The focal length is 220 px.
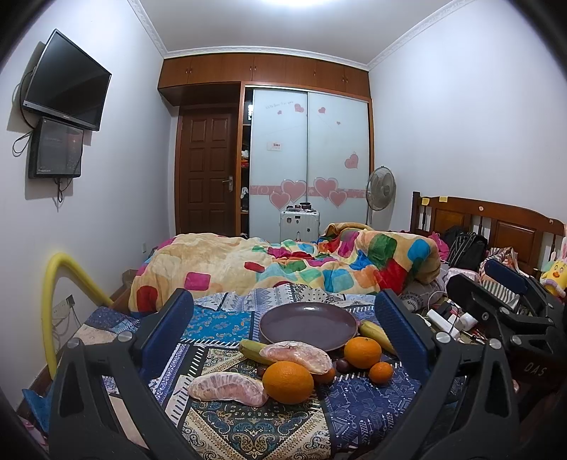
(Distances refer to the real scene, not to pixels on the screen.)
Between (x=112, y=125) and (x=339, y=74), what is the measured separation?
249.2 centimetres

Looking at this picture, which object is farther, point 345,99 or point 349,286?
point 345,99

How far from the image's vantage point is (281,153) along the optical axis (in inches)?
88.50

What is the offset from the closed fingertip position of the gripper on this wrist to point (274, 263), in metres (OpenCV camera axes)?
(-0.038, 0.108, 0.737)

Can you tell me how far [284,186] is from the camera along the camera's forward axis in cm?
230.6

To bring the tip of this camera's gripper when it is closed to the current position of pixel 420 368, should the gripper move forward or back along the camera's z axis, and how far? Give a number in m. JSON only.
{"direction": "back", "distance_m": 0.072}

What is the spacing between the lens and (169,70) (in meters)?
1.802

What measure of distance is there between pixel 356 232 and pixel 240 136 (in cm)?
164.1

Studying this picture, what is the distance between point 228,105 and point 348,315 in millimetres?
2999

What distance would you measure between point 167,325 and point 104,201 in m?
1.741

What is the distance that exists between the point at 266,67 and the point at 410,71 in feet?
5.142

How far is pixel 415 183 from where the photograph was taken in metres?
1.686

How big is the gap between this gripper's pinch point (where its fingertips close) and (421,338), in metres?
0.085

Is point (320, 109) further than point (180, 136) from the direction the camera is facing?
No

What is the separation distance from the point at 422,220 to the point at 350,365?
1.719 m

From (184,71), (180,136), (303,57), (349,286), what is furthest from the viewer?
(180,136)

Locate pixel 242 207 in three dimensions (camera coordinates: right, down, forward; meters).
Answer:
(-0.459, -0.222, 2.337)

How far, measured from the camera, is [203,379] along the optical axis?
0.792 ft

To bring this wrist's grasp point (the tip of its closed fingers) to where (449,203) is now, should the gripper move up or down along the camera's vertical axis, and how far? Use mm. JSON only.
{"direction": "up", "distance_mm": 216}

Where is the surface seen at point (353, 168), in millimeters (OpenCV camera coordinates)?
(798, -690, 2367)

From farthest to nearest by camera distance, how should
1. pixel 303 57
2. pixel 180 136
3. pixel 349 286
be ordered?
pixel 180 136 > pixel 303 57 > pixel 349 286

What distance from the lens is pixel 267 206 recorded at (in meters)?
2.310

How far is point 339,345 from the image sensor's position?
0.330 meters

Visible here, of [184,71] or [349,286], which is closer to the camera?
[349,286]

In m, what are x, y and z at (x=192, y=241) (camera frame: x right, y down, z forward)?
(-0.421, 0.059, 0.934)

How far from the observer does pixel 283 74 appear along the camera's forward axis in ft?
6.678

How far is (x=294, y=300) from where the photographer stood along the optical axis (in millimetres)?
606
